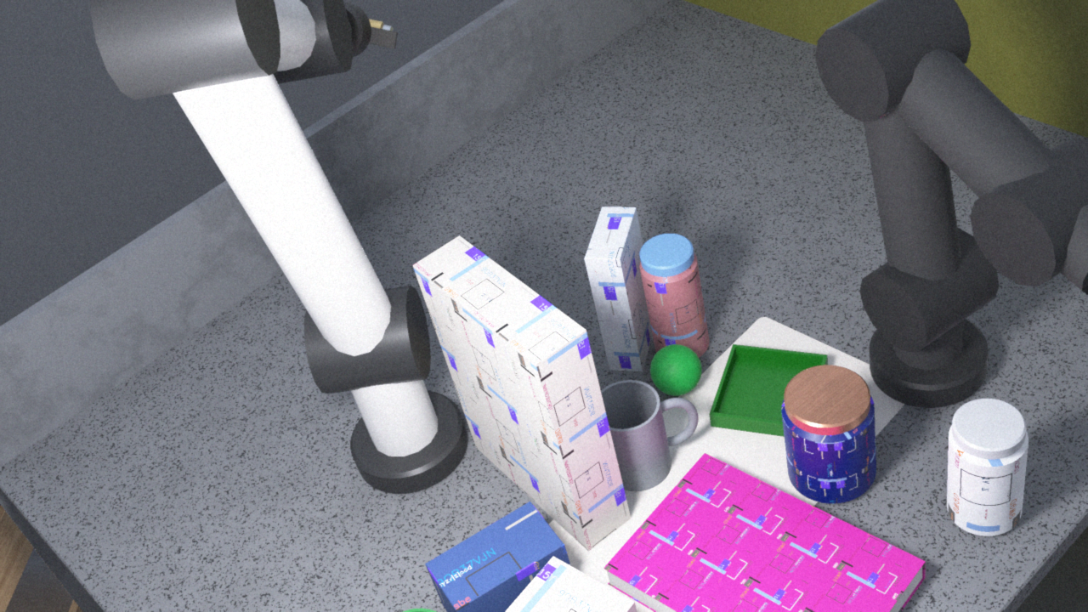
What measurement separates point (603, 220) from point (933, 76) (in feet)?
1.342

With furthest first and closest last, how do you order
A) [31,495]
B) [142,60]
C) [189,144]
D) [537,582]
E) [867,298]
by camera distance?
[189,144] → [31,495] → [867,298] → [537,582] → [142,60]

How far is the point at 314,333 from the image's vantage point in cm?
129.3

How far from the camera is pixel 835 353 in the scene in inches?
56.56

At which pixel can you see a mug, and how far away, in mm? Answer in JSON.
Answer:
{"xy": [646, 439], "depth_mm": 1299}

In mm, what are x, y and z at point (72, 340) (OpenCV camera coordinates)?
(-571, 42, 1561)

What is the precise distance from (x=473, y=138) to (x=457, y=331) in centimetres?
68.2

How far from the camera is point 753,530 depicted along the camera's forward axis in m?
1.252

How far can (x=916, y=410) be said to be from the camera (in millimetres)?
1356

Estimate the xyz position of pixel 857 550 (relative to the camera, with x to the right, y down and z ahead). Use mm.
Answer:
(295, 230, 1213)

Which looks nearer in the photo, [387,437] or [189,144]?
[387,437]

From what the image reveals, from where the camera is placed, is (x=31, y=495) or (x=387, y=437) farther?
(x=31, y=495)

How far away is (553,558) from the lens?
1.220m

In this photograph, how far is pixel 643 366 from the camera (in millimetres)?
1473

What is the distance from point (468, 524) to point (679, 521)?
230mm

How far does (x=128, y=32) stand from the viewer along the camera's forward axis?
0.915m

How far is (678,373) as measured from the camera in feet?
4.584

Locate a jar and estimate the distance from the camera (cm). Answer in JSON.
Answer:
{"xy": [987, 467], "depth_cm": 115.5}

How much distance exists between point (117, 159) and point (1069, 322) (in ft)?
8.123
